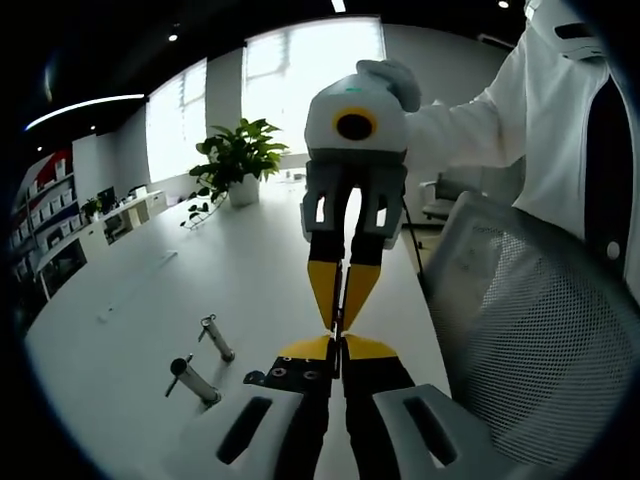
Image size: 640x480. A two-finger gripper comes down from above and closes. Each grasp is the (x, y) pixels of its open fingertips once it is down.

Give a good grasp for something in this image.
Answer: [[205, 338], [228, 344]]

